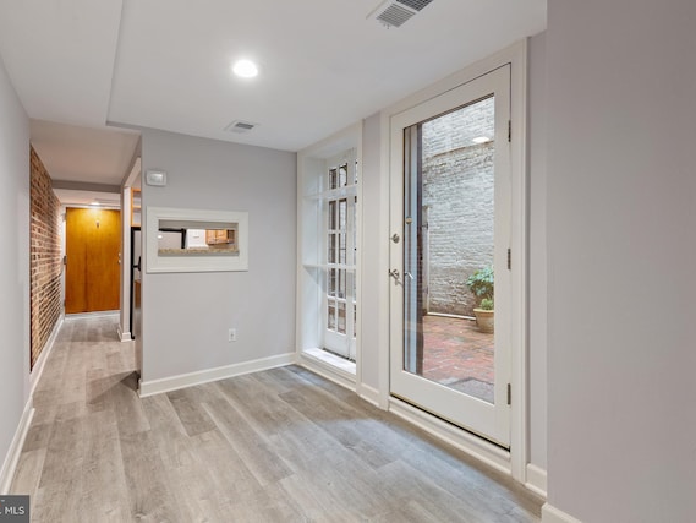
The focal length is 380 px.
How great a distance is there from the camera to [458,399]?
2386 mm

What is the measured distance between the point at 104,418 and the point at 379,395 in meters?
2.04

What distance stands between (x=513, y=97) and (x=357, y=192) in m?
1.39

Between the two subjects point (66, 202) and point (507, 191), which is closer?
point (507, 191)

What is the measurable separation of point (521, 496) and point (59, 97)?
3.58 m

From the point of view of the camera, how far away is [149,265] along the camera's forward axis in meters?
3.22

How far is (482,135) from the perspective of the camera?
2263mm

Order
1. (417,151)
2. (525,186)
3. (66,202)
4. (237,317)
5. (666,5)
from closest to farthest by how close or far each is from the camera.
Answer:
1. (666,5)
2. (525,186)
3. (417,151)
4. (237,317)
5. (66,202)

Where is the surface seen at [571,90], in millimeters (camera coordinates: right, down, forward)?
(879, -675, 1528)

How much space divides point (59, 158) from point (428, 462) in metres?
4.89

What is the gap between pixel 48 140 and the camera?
360cm

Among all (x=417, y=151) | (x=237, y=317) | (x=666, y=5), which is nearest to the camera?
(x=666, y=5)

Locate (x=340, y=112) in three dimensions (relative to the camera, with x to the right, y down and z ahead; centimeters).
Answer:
(-6, -115, 292)

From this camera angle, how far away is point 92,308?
23.7ft

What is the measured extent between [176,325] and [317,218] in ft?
5.66

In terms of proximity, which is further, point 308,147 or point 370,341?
point 308,147

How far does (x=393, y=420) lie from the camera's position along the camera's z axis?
272 centimetres

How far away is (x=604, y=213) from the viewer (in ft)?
4.72

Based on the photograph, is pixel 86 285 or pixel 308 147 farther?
pixel 86 285

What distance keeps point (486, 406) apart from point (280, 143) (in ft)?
9.51

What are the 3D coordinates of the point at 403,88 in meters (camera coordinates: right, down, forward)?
(0.36, -1.14, 2.52)

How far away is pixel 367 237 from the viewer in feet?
10.1

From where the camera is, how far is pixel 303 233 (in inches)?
156
